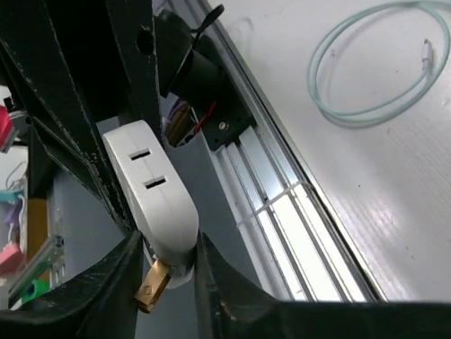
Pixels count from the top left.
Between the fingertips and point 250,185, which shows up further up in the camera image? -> In the camera image, point 250,185 appears further up.
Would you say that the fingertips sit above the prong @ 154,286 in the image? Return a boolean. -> True.
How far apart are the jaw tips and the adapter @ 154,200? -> It measures 0.038 metres.
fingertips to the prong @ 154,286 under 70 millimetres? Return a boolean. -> True
